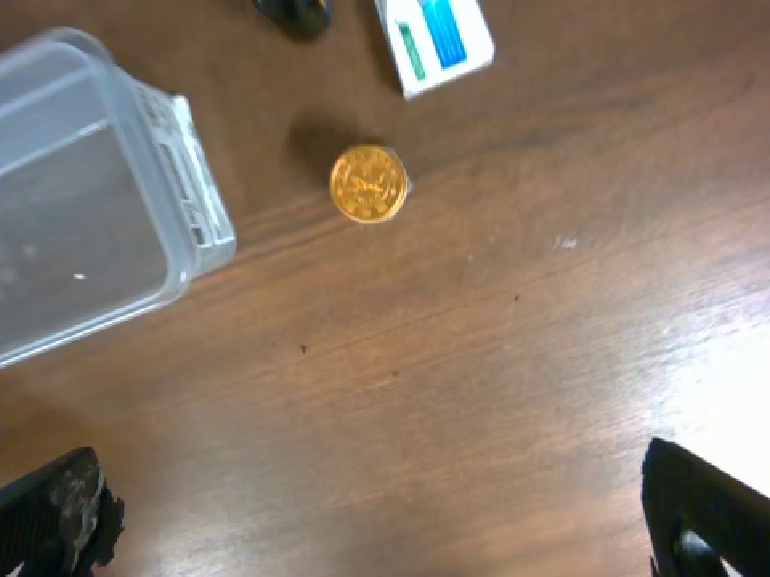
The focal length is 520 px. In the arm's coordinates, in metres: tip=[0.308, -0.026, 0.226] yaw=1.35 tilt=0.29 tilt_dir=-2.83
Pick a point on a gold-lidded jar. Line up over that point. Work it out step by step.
Gold-lidded jar: pixel (369, 183)
Where the gripper would land: (413, 276)
Offset right in the image: about -0.021 m
Offset up in the image: about 0.056 m
Image right, in the arm's axes = (cos(yaw), sin(yaw)) = (cos(1.35), sin(1.35)) = (0.219, 0.976)
Image up, in the arm's axes = (-sin(yaw), cos(yaw)) = (-0.976, 0.219)
Move = offset right * image right + offset up * image up = -0.021 * (0.219, 0.976) + 0.056 * (-0.976, 0.219) = (-0.059, -0.008) m
Goal = tip + move = (0.308, -0.026) + (-0.059, -0.008) = (0.249, -0.034) m
Length of the move = sqrt((-0.059)^2 + (-0.008)^2) = 0.060 m
Lined up before the move (within 0.02 m)? 0.060 >= 0.02, so no
